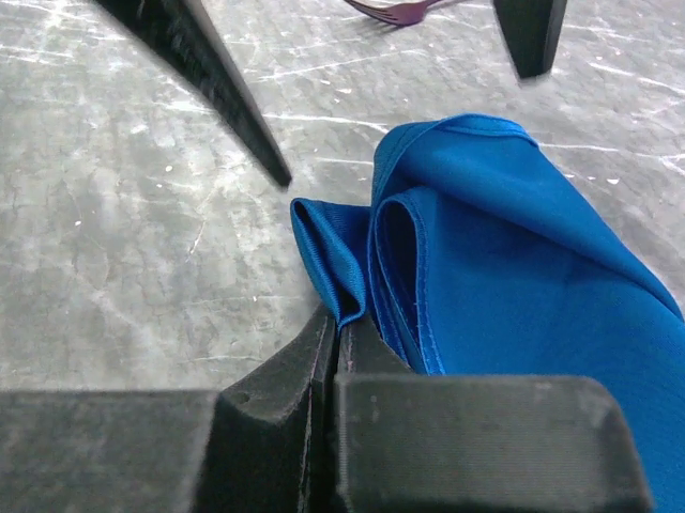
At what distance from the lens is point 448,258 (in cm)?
16.7

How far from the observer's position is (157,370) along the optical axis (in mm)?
160

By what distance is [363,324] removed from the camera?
0.391ft

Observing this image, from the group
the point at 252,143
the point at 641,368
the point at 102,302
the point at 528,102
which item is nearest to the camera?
the point at 252,143

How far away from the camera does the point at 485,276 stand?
6.55 inches

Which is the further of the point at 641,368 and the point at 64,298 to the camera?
the point at 64,298

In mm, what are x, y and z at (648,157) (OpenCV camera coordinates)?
(155, -50, 227)

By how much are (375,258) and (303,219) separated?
29mm

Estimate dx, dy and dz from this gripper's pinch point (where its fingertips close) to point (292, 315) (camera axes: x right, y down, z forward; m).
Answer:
(-0.019, 0.004, 0.024)

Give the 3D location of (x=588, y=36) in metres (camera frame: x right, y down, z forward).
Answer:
(0.160, -0.144, 0.293)

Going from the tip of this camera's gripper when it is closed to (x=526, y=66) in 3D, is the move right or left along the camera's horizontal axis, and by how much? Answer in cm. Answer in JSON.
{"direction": "right", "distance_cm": 5.4}

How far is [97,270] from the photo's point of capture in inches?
7.24

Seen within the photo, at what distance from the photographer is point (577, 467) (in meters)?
0.029

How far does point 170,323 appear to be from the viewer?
0.171 m

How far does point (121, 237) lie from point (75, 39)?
0.534 ft

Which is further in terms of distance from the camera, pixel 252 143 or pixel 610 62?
pixel 610 62

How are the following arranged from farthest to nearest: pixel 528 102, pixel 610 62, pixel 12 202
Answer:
pixel 610 62, pixel 528 102, pixel 12 202

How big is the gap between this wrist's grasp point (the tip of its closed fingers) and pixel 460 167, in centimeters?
6.6

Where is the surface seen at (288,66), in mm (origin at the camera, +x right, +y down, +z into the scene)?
(-31, -109, 266)

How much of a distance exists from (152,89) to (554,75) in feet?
0.749

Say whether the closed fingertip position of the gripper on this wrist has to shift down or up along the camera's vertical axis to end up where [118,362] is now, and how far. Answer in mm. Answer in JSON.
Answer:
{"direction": "down", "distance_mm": 18}

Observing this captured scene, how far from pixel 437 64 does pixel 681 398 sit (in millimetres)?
212

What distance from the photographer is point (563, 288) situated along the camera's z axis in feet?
0.537

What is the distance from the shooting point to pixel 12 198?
0.674 ft

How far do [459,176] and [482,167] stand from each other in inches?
0.42

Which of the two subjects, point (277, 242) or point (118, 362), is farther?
point (277, 242)

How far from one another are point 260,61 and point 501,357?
211 mm
